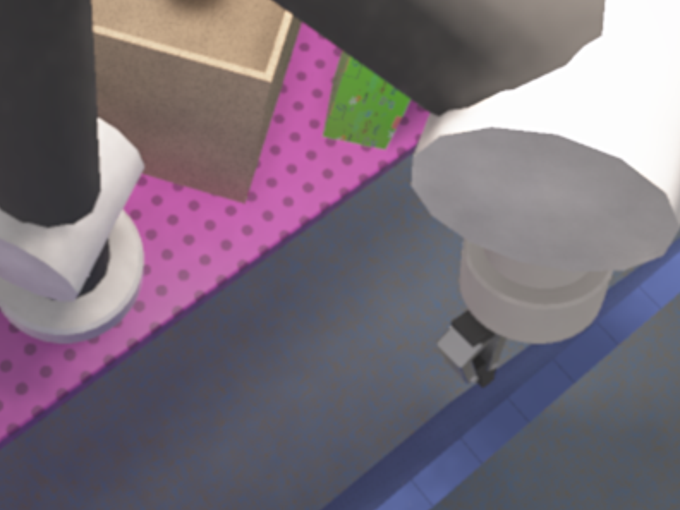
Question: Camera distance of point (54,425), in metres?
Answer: 1.36

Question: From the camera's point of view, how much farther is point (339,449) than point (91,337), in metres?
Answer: 0.65

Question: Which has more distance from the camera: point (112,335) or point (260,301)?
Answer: point (260,301)

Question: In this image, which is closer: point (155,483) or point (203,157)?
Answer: point (203,157)

